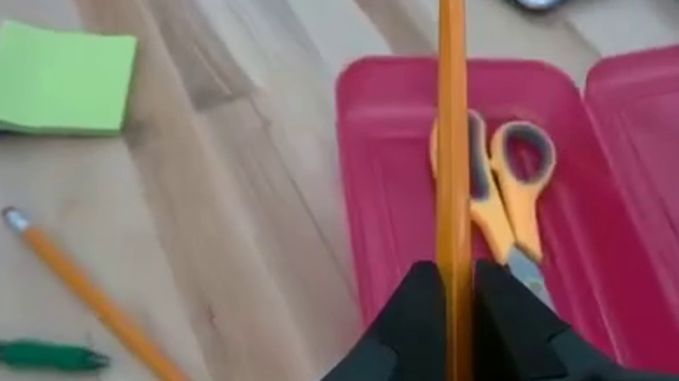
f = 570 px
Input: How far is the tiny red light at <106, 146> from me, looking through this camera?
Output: I can't answer that: there isn't a tiny red light in the photo.
Input: What is the Euclidean distance between the orange pencil at <450, 79> and the spot at pixel <23, 128>?
Output: A straight line from the orange pencil at <450, 79> to the spot at pixel <23, 128> would be 28.3 cm long.
